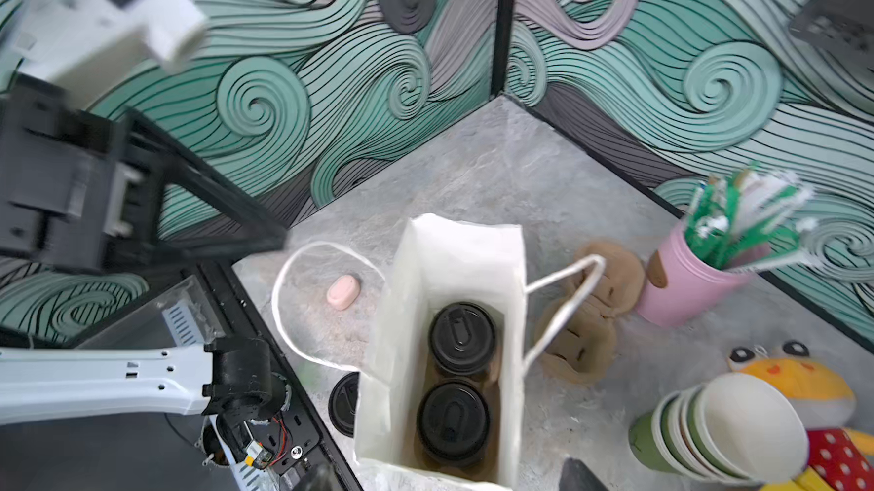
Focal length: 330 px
Operator: Tool tip moves 700 millimetres along its heading. Still short of the paper bag at (451,256) afterwards? Write 1 for yes and 0 for no.
Robot: 0
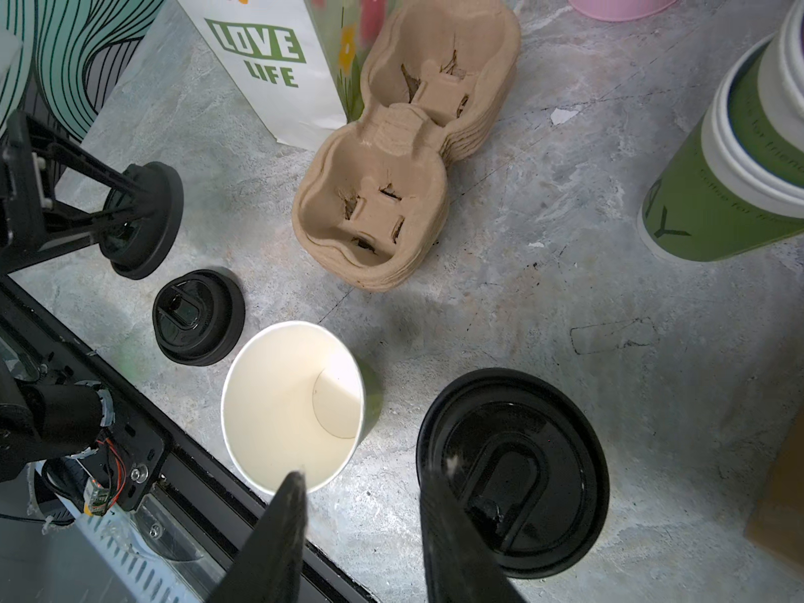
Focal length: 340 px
Operator: Tool tip moves 20 millimetres along its heading. Still short of the fitted lid at (511,490) afterwards? Write 1 for yes and 0 for no.
Robot: 1
